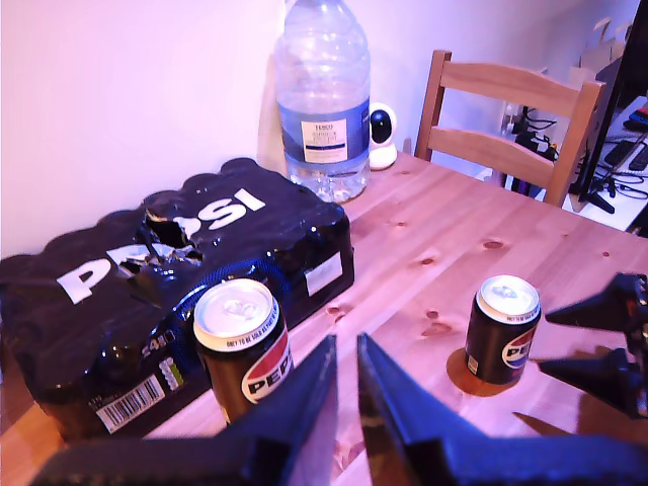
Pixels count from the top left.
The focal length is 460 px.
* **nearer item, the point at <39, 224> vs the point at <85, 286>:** point at <85, 286>
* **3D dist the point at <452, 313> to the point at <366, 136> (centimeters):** 33.9
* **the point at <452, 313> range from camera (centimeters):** 60.1
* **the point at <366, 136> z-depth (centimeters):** 77.2
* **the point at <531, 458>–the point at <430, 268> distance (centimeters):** 62.9
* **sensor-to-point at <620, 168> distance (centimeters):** 146.6
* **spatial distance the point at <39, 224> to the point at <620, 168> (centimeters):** 157.8
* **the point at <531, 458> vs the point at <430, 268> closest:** point at <531, 458>
